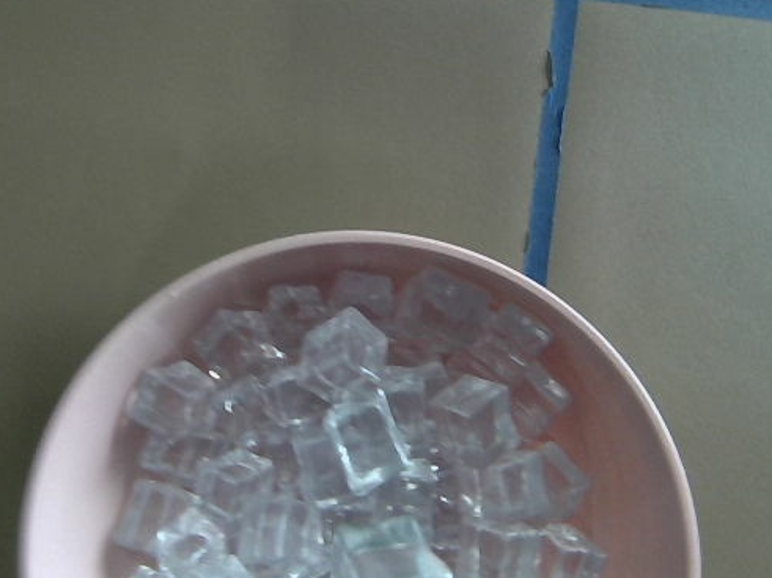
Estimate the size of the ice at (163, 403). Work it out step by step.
Real size ≈ 2.6 cm
Endpoints: (149, 427), (188, 363)
Size in pixels = √((188 − 149)² + (427 − 363)²) = 75 px
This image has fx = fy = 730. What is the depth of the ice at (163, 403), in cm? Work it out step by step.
Depth = focal length × real size / size in pixels = 730 × 2.6 / 75 = 25.3 cm
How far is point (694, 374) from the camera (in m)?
0.31
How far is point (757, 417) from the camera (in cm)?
31.4
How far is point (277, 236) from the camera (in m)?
0.31
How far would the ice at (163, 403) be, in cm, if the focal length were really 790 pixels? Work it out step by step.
Depth = focal length × real size / size in pixels = 790 × 2.6 / 75 = 27.4 cm
